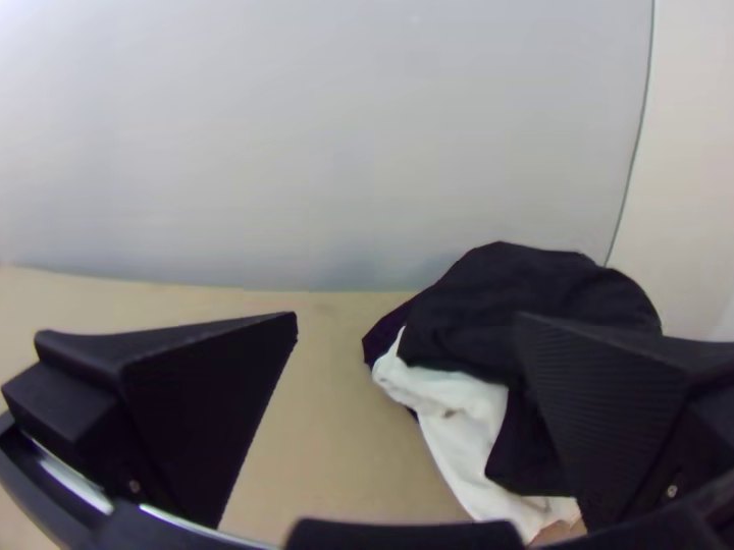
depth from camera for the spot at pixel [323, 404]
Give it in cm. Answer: 36.7 cm
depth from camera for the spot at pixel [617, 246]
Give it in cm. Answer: 62.9 cm
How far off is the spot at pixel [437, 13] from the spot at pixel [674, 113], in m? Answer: 0.557 m
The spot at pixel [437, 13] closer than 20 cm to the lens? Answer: no
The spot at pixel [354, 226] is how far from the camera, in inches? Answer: 22.0 in
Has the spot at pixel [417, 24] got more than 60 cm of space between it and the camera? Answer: no
